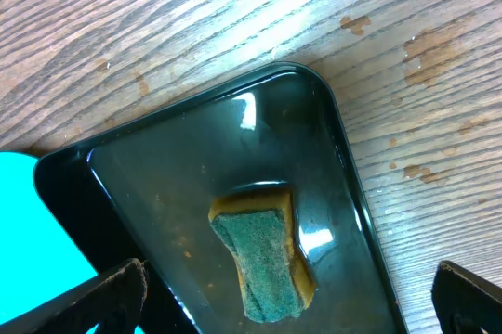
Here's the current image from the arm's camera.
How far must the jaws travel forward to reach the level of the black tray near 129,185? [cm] 12.2 centimeters along the approach axis.
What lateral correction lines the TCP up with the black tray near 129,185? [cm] It's 11.7 centimeters to the left.
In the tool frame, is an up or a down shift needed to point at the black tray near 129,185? Shift down.
